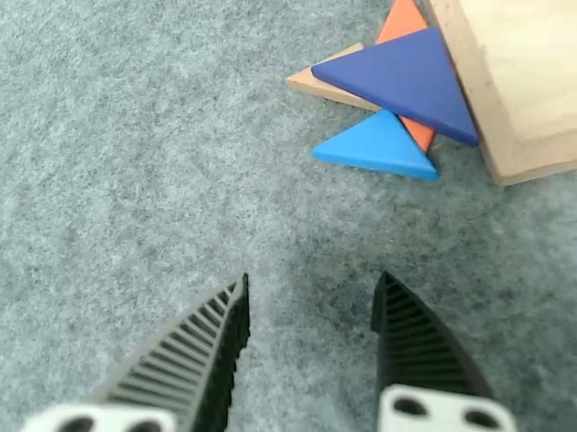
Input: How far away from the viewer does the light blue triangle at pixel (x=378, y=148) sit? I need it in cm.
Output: From where the picture was taken, the light blue triangle at pixel (x=378, y=148) is about 14.0 centimeters away.
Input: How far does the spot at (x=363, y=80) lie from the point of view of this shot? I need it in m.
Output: The range from the camera to the spot at (x=363, y=80) is 0.144 meters.
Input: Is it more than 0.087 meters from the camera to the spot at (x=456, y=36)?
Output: yes
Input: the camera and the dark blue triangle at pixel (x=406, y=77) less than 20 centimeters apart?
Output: yes
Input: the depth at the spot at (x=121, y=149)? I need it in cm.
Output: Seen from the camera, the spot at (x=121, y=149) lies at a depth of 18.5 centimeters.
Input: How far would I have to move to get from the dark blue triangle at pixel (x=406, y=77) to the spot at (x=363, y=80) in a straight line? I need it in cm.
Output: The 3D distance between the dark blue triangle at pixel (x=406, y=77) and the spot at (x=363, y=80) comes to 1.4 centimeters.
